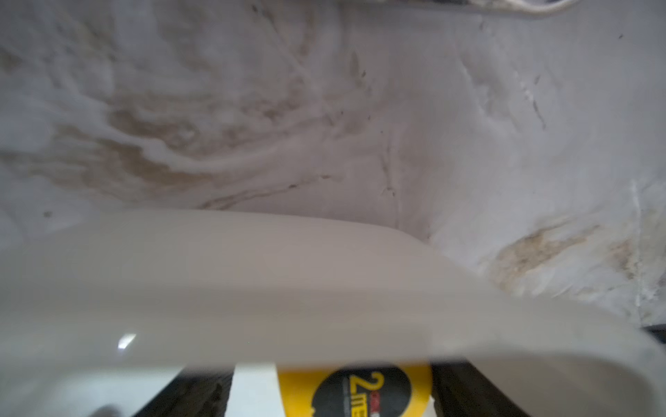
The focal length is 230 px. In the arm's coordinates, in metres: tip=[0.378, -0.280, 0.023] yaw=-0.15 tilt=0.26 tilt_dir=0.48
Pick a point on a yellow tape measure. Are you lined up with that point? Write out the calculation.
Yellow tape measure: at (355, 392)
Going straight down, the gripper lands at: (329, 349)
Offset right in the picture ~ 0.003 m
Offset up in the picture ~ 0.007 m, after correcting for the viewing angle (in raw pixels, the point is below the landing spot)
Picture right, in the arm's axes = (cos(yaw), sin(yaw)) = (cos(-0.15), sin(-0.15)) = (0.989, -0.149)
Picture up, in the arm's axes = (-sin(yaw), cos(yaw)) = (0.149, 0.989)
Move = offset right * picture right + offset up * picture up = 0.003 * (0.989, -0.149) + 0.007 * (0.149, 0.989) = (0.004, 0.006) m
Goal = tip + move = (0.378, -0.280) + (0.004, 0.006) = (0.382, -0.274) m
Length of the move = sqrt(0.004**2 + 0.006**2) = 0.007 m
Lined up (within 0.02 m)? 0.007 < 0.02, so yes
